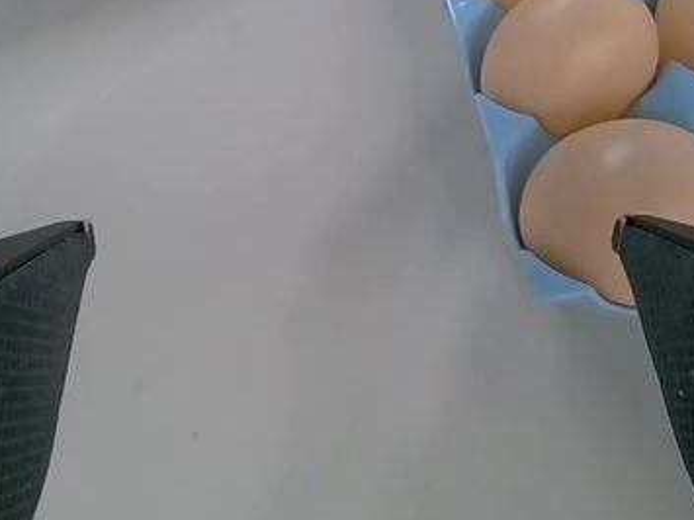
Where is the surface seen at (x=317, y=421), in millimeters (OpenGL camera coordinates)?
(-6, -35, -171)

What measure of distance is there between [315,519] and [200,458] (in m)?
0.028

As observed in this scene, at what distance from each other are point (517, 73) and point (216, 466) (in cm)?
10.8

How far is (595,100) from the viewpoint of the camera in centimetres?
16.7

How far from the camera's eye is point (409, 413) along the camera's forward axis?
170mm

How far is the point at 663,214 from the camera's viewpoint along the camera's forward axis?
0.143 meters

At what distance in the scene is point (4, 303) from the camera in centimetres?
7.4

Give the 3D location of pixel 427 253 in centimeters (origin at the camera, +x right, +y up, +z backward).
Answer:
(2.0, 0.2, -19.6)

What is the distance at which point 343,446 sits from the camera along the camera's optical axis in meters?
0.168

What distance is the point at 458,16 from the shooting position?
0.630 feet

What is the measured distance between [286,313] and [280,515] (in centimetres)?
4.8

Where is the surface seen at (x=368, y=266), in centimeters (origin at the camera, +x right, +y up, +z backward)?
(0.5, -0.1, -19.4)

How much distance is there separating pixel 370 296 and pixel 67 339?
103 mm

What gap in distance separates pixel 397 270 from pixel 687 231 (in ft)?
0.342

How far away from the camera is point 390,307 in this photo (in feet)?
0.613

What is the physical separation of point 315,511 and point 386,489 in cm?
1.5

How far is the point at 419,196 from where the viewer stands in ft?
0.680

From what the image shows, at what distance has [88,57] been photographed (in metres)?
0.258
